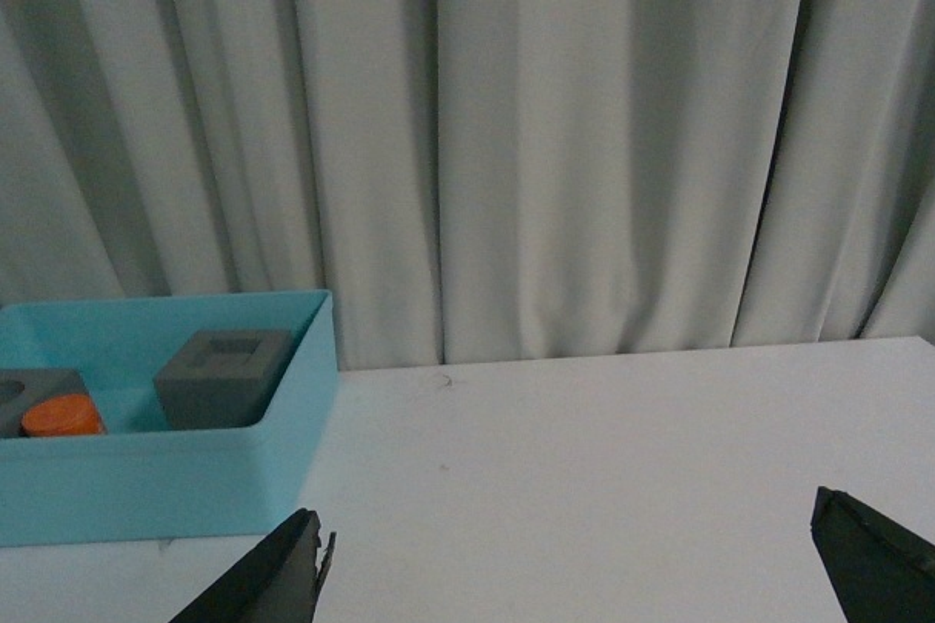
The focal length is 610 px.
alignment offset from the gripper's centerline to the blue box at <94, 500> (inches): left by 11.3 and down by 8.6
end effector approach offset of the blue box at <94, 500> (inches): 9.8
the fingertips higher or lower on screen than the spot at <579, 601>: higher
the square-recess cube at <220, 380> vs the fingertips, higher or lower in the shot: higher
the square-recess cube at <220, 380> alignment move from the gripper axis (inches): left by 8.9 and down by 7.0
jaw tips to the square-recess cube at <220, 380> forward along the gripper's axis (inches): 13.5
